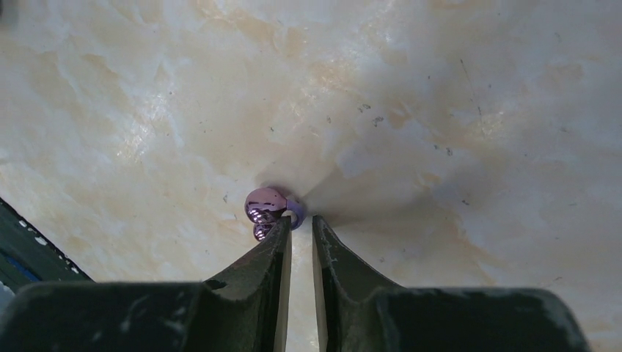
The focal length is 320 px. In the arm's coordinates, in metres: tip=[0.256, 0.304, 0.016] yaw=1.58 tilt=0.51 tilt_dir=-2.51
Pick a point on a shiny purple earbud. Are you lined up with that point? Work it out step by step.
Shiny purple earbud: at (266, 206)
Going straight down, the gripper lands at: (305, 217)
Offset right in the image: about -0.016 m
Offset up in the image: about 0.007 m
Image right, in the arm's axes = (cos(yaw), sin(yaw)) = (cos(1.58), sin(1.58)) = (-0.009, 1.000)
Image up, in the arm's axes = (-sin(yaw), cos(yaw)) = (-1.000, -0.009)
Move = offset right * image right + offset up * image up = -0.016 * (-0.009, 1.000) + 0.007 * (-1.000, -0.009) = (-0.007, -0.016) m
New position = tip + move = (0.256, 0.304) + (-0.007, -0.016) = (0.249, 0.288) m
Length of the move = sqrt((-0.007)^2 + (-0.016)^2) = 0.017 m
Lined up (within 0.02 m)? 0.017 < 0.02, so yes
